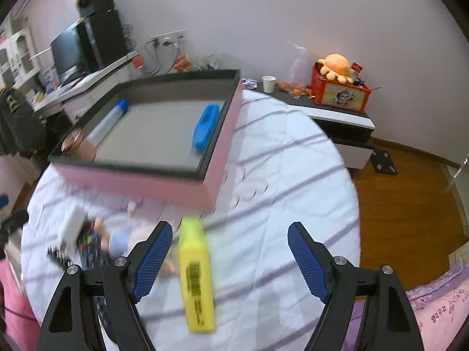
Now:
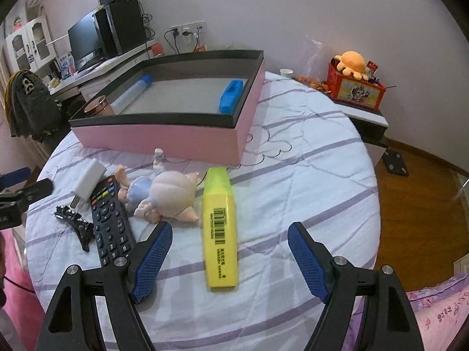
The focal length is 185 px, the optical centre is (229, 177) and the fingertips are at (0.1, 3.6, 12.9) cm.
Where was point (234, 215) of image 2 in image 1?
[209, 266]
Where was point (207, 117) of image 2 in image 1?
[175, 173]
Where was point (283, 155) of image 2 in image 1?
[259, 195]
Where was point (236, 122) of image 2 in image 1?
[206, 171]
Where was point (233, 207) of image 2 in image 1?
[208, 258]
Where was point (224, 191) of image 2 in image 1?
[198, 244]
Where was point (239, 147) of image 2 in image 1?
[211, 194]
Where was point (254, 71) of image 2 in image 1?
[230, 94]
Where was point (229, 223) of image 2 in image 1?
[204, 275]
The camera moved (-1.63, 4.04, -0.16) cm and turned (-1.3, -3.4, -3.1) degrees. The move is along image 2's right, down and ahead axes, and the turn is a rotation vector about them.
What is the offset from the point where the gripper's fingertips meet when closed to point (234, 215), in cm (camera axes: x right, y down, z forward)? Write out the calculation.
Same point in image 1: (209, 266)
Lens distortion: too large to triangulate
Estimated depth: about 14.0 cm
Right of the camera = (x - centre x) * depth / focal length = (234 - 229) * 14.0 / 185 = 0.4 cm
Down from the camera = (y - centre y) * depth / focal length = (215 - 177) * 14.0 / 185 = 2.9 cm
Offset = (right, down, depth) - fingertips = (0.4, 2.9, 14.0) - (0.1, 3.6, 12.9) = (0.3, -0.7, 1.1) cm
Between the fingers? maybe
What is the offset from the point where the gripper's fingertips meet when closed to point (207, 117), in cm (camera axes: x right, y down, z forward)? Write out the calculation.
Same point in image 1: (175, 173)
Lens distortion: small
With the camera's turn undone = (175, 173) rotated by (1.3, 3.4, 3.1) degrees = (187, 166)
Parallax in y = 166 - 117 = 49 px
Pixels from centre = 166 - 177 = -11 px
Depth = (focal length * move down - pixels from centre * move ahead) / parallax = (185 * 4.04 - (-11) * (-0.16)) / 49 = (747.4 - 1.76) / 49 = 745.64 / 49 = 15.2 cm
Right of the camera: about -1.9 cm
Down from the camera: about -5.1 cm
Offset = (right, down, depth) - fingertips = (-1.9, -5.1, 15.2) - (0.1, 3.6, 12.9) = (-2.0, -8.7, 2.3) cm
Between the fingers? no
